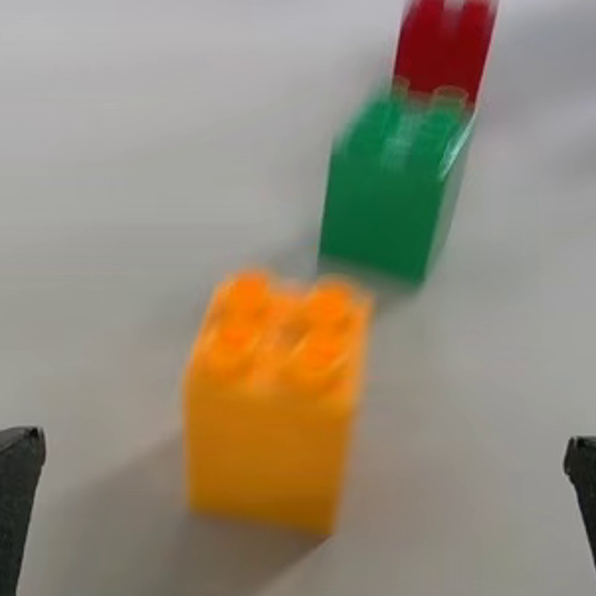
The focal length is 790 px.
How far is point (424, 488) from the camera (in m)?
0.171
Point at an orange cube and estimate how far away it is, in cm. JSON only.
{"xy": [274, 383], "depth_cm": 14.9}
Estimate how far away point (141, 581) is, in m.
0.156
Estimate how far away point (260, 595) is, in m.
0.154
